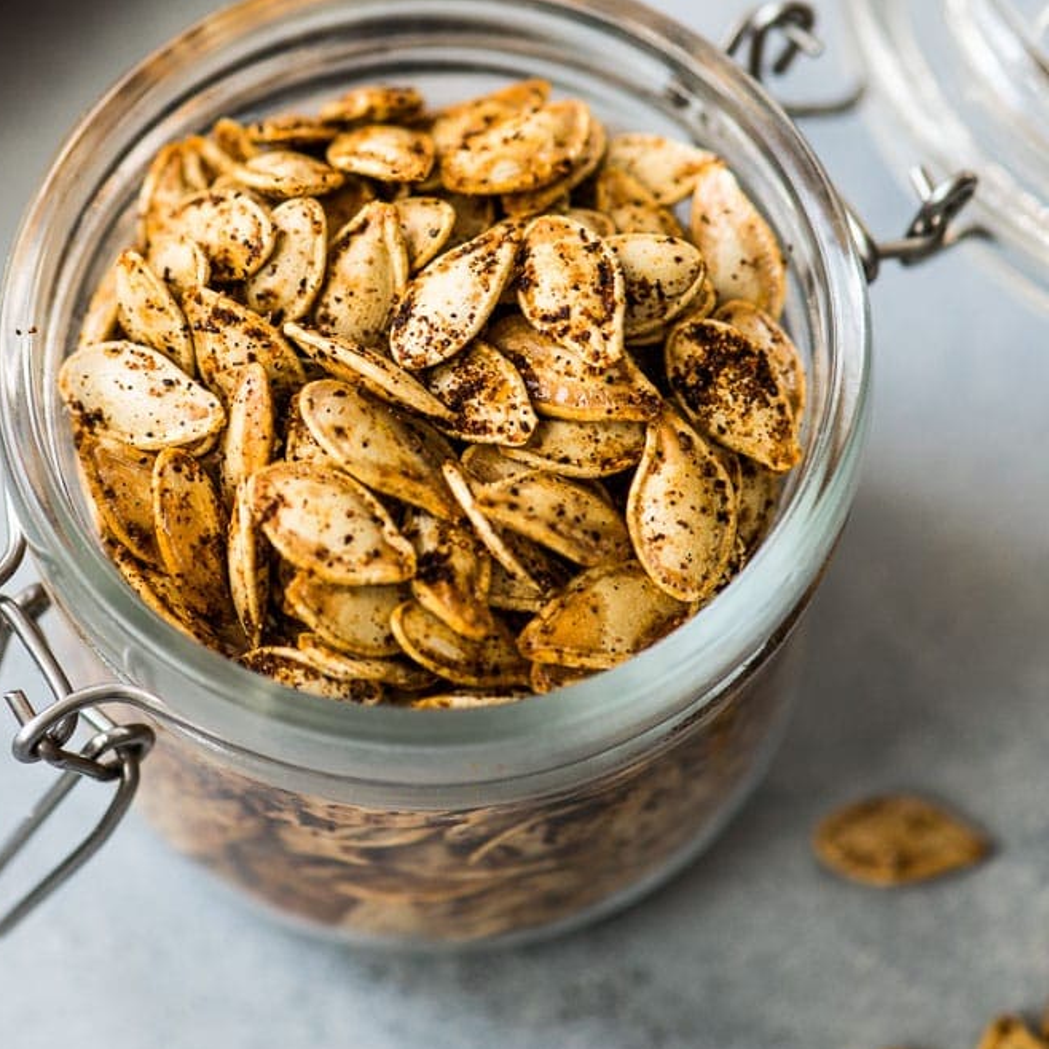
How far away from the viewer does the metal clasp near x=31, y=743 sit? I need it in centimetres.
27.4 cm.

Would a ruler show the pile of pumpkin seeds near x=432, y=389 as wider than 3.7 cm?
Yes.

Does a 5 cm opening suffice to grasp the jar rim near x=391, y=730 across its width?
No.

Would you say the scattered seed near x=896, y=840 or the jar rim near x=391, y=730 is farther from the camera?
The scattered seed.

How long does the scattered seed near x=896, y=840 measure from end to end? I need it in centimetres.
2.1 cm.

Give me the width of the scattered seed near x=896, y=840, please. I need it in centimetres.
1.1 cm.

